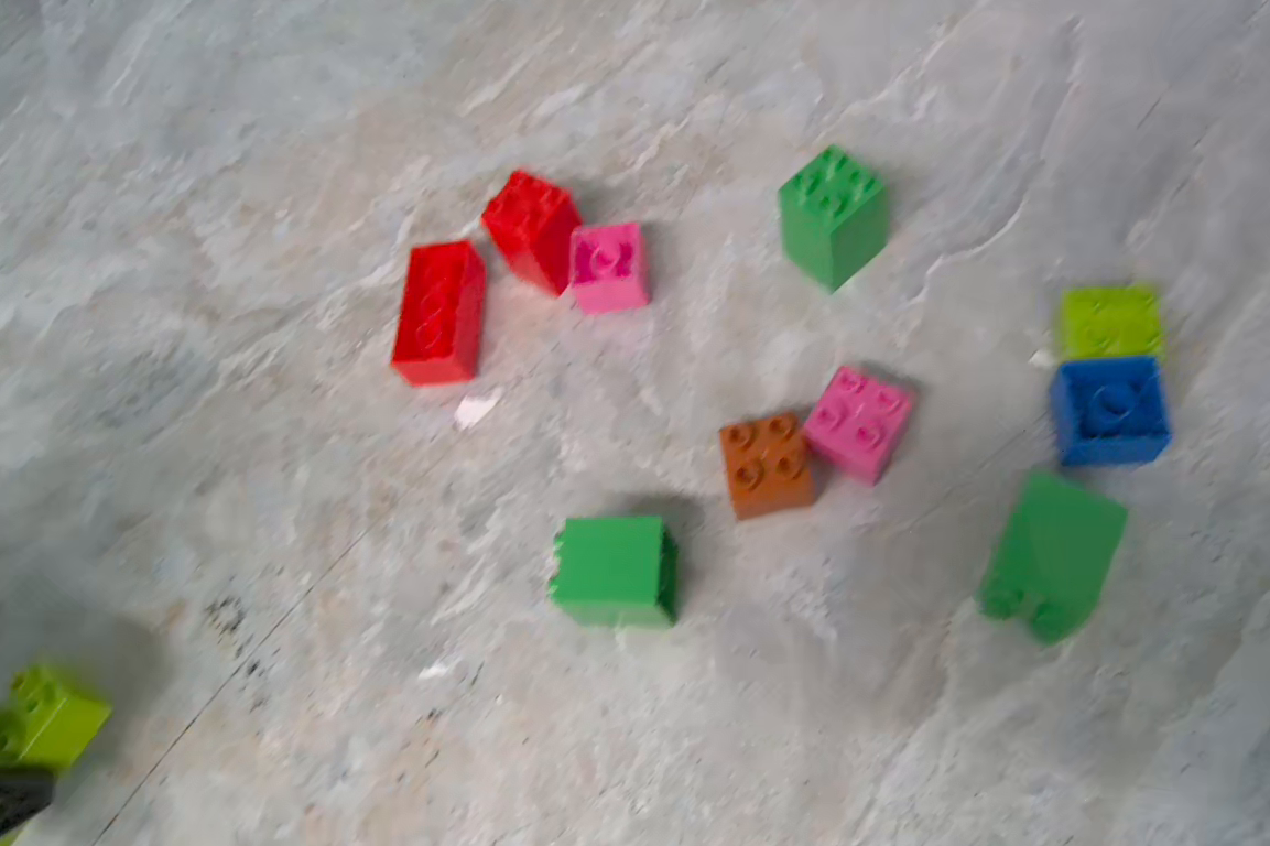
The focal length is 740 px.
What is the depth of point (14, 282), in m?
0.443
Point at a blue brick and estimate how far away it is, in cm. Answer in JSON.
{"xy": [1109, 392], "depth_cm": 27.7}
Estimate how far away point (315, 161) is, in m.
0.438
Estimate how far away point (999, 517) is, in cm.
28.8
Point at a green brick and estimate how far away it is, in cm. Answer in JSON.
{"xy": [1065, 525], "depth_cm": 25.0}
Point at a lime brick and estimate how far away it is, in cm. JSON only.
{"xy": [1109, 318], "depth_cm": 28.9}
